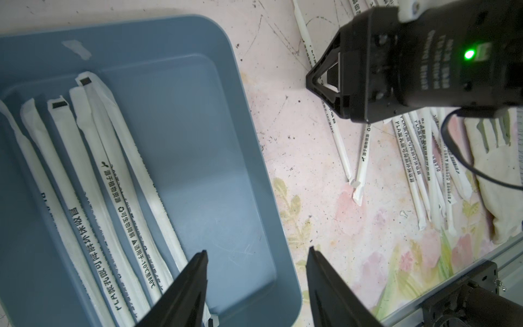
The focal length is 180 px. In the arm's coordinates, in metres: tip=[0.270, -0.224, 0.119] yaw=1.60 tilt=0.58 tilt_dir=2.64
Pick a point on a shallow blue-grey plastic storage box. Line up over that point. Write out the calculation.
Shallow blue-grey plastic storage box: pixel (164, 63)
Going straight down, the gripper lands at: (228, 214)
Offset right in the picture: about -0.060 m
Offset up in the picture: about 0.137 m
Picture right, in the arm's axes = (cos(yaw), sin(yaw)) = (cos(1.60), sin(1.60)) = (-0.029, 1.000)
Picture up, in the arm's axes = (-sin(yaw), cos(yaw)) = (-1.000, -0.029)
Move = offset right * picture right + offset up * picture up = -0.060 * (-0.029, 1.000) + 0.137 * (-1.000, -0.029) = (-0.135, -0.064) m
New position = tip + move = (0.270, -0.224) + (-0.135, -0.064) = (0.135, -0.288) m
Distance to move = sqrt((-0.135)^2 + (-0.064)^2) = 0.149 m
Lined up before the move (within 0.02 m)? 0.149 >= 0.02, so no
